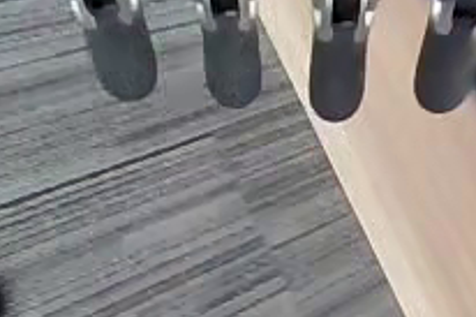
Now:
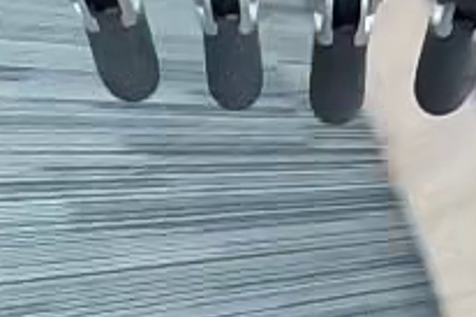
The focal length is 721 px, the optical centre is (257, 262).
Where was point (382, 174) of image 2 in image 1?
out of view
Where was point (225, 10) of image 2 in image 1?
on the gripper
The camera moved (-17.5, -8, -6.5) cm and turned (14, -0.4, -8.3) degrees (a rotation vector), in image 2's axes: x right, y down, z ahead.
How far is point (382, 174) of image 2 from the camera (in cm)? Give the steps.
In image 1: out of view, so can't triangulate
Depth by eye ≈ 77.2 cm
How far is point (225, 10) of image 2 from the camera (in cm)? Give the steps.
In image 1: it moves with the camera, so can't triangulate
Depth by eye ≈ 16.1 cm
